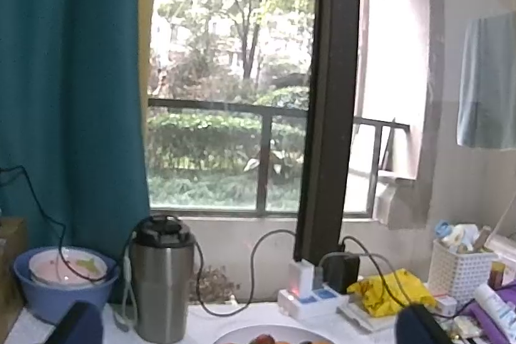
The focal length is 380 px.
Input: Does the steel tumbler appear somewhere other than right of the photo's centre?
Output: yes
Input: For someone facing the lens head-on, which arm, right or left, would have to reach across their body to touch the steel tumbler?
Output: left
